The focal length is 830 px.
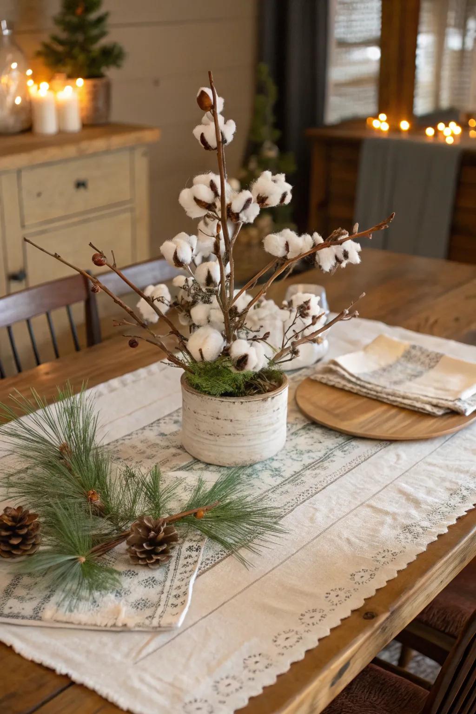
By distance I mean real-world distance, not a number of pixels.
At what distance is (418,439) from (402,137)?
261 cm

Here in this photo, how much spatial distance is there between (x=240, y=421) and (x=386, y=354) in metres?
0.48

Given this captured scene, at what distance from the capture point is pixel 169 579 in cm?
94

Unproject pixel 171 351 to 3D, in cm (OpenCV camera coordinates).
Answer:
(-13, -1, 164)

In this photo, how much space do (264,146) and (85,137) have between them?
53.7 inches

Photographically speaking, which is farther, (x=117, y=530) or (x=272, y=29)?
(x=272, y=29)

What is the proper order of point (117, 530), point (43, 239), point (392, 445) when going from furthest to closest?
point (43, 239) > point (392, 445) > point (117, 530)

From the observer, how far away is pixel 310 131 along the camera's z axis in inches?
152

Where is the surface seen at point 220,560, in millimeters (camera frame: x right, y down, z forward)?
(-21, 241, 978)

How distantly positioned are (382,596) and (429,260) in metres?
1.53

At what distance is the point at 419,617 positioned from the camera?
4.62 feet

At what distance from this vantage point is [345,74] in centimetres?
439

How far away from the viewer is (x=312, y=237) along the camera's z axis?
1.10 metres

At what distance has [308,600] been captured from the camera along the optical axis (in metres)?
0.91

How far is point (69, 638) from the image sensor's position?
84 cm

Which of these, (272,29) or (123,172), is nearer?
(123,172)

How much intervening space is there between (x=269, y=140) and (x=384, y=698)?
317cm

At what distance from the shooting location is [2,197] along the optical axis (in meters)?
2.52

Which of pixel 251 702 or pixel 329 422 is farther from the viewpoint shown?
pixel 329 422

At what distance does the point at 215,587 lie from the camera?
927 mm

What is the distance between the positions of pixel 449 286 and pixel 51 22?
1.97 meters

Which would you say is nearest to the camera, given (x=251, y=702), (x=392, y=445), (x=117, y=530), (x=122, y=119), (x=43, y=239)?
(x=251, y=702)

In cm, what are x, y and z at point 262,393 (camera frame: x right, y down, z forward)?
(3, 5, 116)
